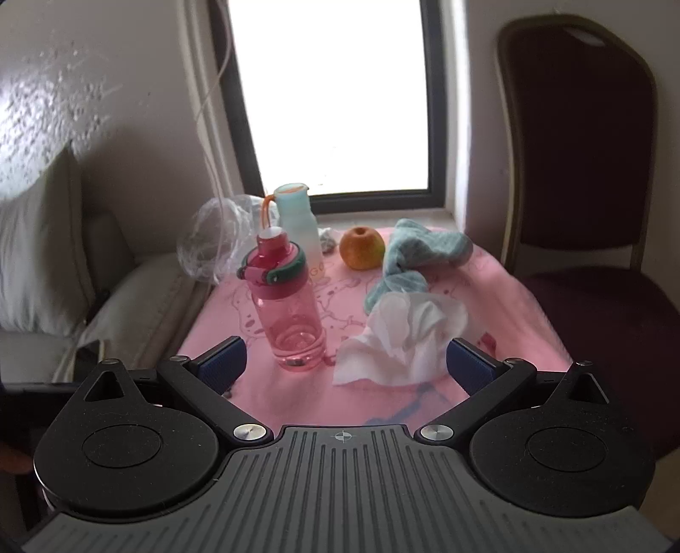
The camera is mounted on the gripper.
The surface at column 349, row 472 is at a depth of 4.8 cm.
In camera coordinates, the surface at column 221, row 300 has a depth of 53.1 cm.
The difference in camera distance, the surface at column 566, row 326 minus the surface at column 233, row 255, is -12.4 cm.
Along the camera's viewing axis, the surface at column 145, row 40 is 41.2 cm out.
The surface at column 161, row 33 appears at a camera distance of 41.2 cm.
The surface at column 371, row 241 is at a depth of 53.6 cm.
